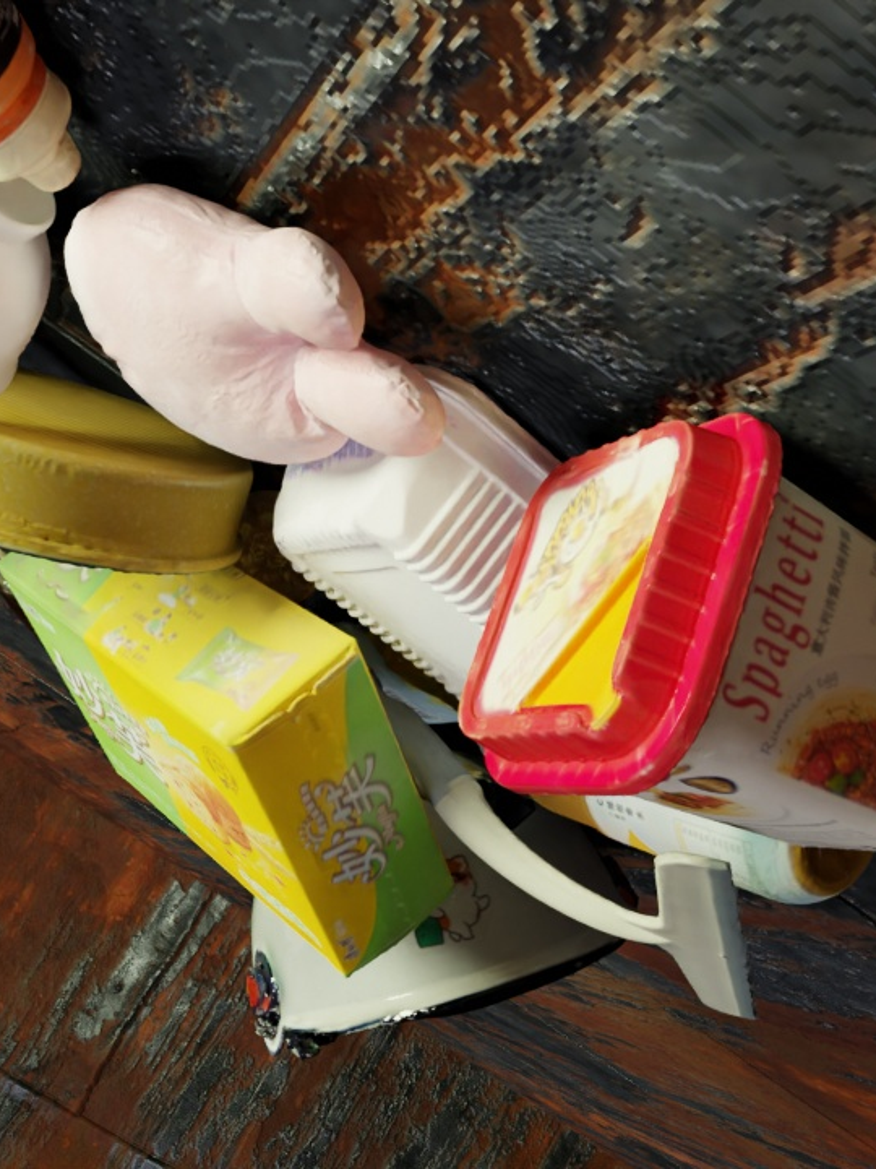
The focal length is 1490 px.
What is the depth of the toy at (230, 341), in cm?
50.2
